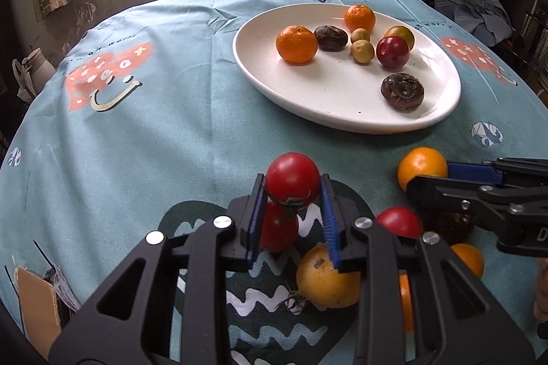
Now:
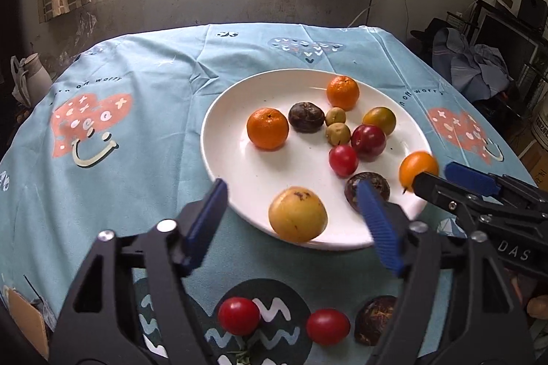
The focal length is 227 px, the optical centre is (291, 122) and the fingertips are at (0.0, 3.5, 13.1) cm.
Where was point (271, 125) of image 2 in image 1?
[301, 37]
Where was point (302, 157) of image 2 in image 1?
[333, 69]
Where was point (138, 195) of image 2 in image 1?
[168, 121]
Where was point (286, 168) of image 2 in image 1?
[320, 77]
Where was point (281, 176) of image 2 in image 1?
[317, 83]
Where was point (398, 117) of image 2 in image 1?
[416, 37]
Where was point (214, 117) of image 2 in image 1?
[242, 42]
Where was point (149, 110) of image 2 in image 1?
[171, 50]
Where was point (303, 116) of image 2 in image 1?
[328, 33]
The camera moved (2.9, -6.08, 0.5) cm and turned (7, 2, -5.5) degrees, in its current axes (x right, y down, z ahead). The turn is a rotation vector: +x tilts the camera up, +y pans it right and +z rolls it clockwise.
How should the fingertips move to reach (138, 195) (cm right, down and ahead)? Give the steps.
Match in image 1: (168, 121)
Lens distortion: too large to triangulate
Depth by eye ≈ 17.3 cm
Right of the camera ≈ -14.8 cm
Down from the camera ≈ 7.1 cm
From the fingertips = (right, down, depth) - fingertips = (-14.8, 7.1, 17.3) - (0.0, 3.5, 13.1) = (-14.8, 3.6, 4.2) cm
Between the fingers? no
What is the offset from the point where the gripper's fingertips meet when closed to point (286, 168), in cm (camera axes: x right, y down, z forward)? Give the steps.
Match in image 1: (320, 77)
Lens distortion: small
Without the rotation = (320, 77) rotated by (-7, -2, 5.5) degrees = (314, 108)
Disparity in y = 108 - 168 = -60 px
Pixels from centre = 108 - 122 = -14 px
Depth = (focal length · move down - pixels from centre · move ahead) / disparity = (227 · (-6.08) - (-14) · 0.5) / (-60) = (-1380.16 - (-7)) / (-60) = -1373.16 / (-60) = 22.9 cm
Right of the camera = (x - centre x) · depth / focal length = (286 - 291) · 22.9 / 227 = -0.5 cm
Down from the camera = (y - centre y) · depth / focal length = (168 - 122) · 22.9 / 227 = 4.6 cm
From the fingertips = (right, down, depth) - fingertips = (-0.5, 4.6, 22.9) - (0.0, 3.5, 13.1) = (-0.5, 1.1, 9.8) cm
Between the fingers? no
